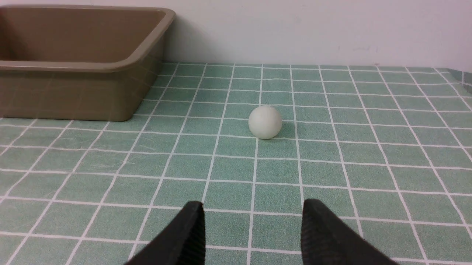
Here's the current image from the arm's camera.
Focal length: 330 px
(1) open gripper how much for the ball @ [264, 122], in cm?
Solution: Looks like 4.0 cm.
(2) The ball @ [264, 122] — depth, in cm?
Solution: 38.9 cm.
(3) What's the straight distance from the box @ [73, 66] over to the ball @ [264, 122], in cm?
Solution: Best guess: 21.9 cm.
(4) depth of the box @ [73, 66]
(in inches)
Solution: Roughly 14.4 in from the viewpoint.
